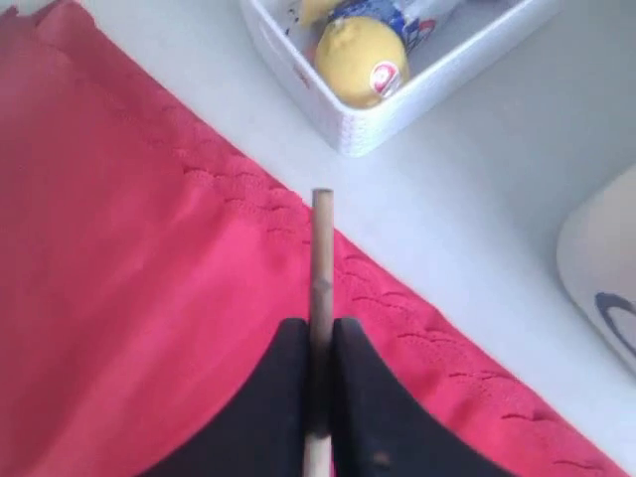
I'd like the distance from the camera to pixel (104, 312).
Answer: Approx. 31.8 cm
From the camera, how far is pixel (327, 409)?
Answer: Approx. 9.9 cm
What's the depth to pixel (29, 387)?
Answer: Approx. 30.7 cm
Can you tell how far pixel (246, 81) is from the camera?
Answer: Approx. 36.6 cm
